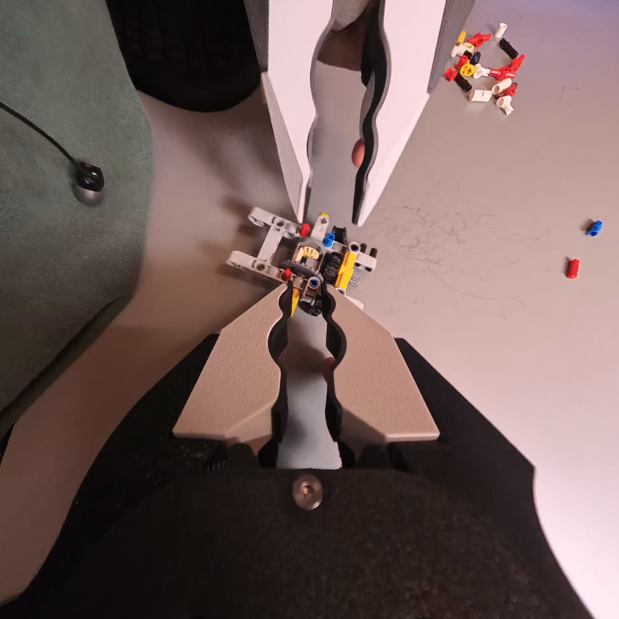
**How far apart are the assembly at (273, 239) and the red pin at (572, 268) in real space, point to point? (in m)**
Roughly 0.215 m.

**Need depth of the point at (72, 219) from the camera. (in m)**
That's 0.138 m.

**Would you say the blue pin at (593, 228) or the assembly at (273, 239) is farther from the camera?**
It would be the blue pin.

